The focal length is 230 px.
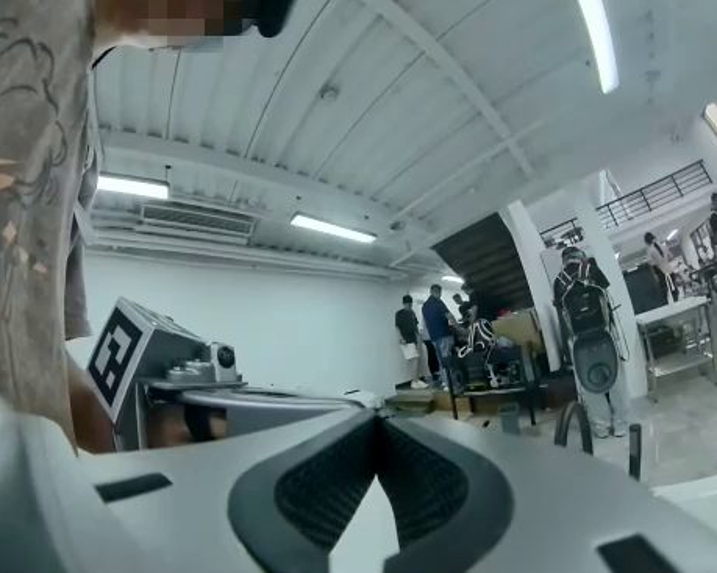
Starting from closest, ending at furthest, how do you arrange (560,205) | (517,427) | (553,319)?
(517,427) → (553,319) → (560,205)

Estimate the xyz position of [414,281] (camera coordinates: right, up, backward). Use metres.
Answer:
(1.294, 0.111, -5.299)

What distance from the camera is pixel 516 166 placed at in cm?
239.8

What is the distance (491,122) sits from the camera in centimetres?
163.5

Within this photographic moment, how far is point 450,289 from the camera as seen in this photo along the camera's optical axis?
5.463 m

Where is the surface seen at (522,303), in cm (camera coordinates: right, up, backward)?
(319.3, -33.4, -396.8)

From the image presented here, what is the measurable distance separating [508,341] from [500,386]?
71.3 cm

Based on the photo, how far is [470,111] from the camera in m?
1.699

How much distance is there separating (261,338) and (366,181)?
99.43 inches

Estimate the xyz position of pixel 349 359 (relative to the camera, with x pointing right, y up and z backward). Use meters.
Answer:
(-0.167, -1.247, -3.885)

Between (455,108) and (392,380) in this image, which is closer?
(455,108)

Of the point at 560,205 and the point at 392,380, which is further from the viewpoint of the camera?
the point at 560,205

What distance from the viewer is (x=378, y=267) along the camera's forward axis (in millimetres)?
4387

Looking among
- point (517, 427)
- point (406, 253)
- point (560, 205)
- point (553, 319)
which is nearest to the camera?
point (517, 427)

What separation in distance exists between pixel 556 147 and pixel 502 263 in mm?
2196

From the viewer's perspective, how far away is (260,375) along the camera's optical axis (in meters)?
3.046

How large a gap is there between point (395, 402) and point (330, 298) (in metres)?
2.098

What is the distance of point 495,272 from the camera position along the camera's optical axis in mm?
4001

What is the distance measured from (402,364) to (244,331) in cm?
299.2

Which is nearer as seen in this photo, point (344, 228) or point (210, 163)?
point (210, 163)

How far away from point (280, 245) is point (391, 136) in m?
2.447

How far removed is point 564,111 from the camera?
4.734ft

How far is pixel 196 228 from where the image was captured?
250.1 centimetres
